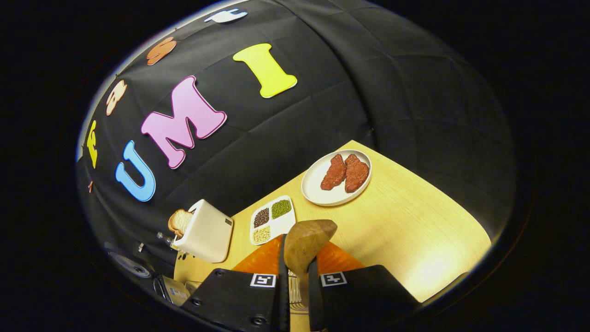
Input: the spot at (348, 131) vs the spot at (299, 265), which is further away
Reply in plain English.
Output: The spot at (348, 131) is further.
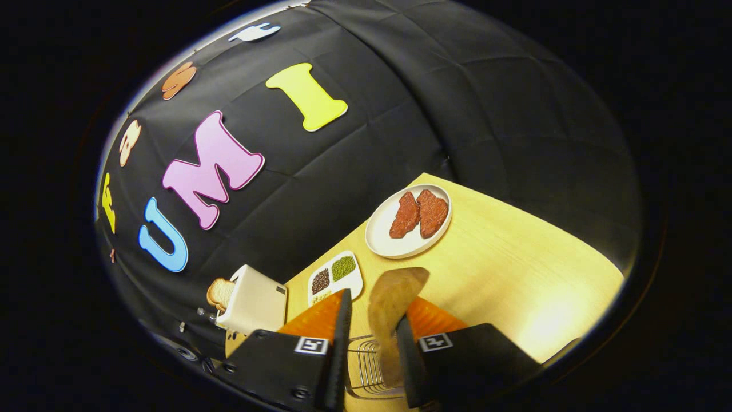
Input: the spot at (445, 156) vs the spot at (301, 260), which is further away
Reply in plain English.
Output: The spot at (445, 156) is further.
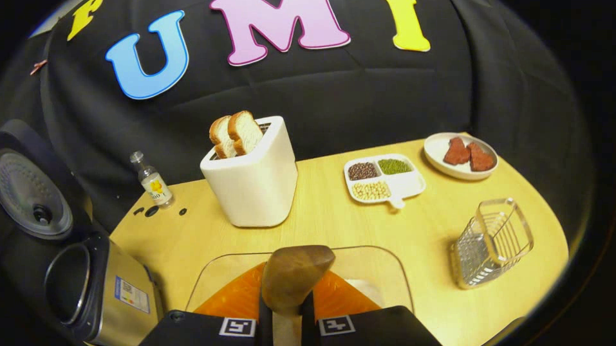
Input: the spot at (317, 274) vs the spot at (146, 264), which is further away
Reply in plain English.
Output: The spot at (146, 264) is further.
